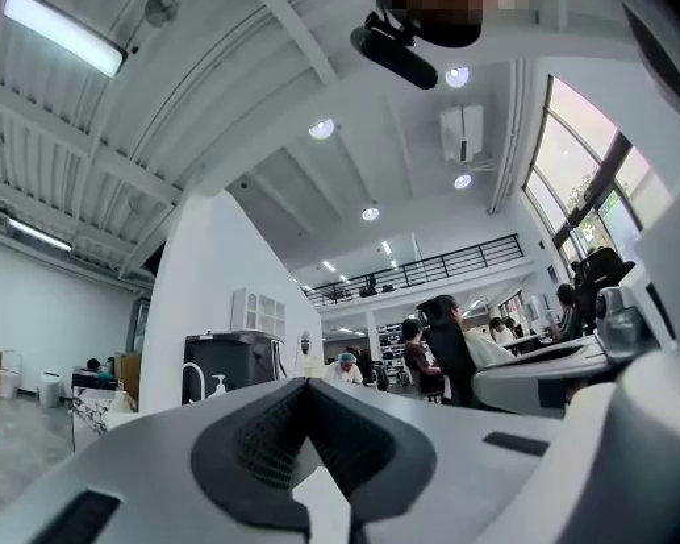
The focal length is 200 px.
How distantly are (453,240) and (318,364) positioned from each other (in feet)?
19.213

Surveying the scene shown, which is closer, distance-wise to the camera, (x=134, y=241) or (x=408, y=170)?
(x=134, y=241)

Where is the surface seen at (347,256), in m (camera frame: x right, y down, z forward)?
(0.329, -0.647, 8.169)

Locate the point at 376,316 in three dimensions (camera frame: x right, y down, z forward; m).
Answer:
(1.319, 1.564, 6.957)

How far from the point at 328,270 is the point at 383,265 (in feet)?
7.926

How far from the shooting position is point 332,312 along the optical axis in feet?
23.087

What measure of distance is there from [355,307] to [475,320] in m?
5.084

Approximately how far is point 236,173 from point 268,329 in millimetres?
2313

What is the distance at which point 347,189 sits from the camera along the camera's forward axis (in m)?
6.560

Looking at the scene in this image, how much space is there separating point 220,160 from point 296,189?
514.7cm

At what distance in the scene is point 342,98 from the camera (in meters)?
1.120

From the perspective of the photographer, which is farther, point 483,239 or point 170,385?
point 483,239

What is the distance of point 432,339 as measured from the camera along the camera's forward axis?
53.22 inches

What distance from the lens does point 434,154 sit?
549.6 cm

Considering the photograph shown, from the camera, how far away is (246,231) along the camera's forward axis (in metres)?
3.304

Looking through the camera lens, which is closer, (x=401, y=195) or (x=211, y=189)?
(x=211, y=189)

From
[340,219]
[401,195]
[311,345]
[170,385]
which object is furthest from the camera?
[340,219]

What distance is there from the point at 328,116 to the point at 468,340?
173.0cm

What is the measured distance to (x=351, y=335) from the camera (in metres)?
8.015

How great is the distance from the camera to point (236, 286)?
2.710m

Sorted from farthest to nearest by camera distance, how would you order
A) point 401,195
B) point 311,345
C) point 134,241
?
1. point 401,195
2. point 311,345
3. point 134,241

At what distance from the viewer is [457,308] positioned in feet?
4.274

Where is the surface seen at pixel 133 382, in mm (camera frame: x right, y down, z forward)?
(-1772, 978, 1020)
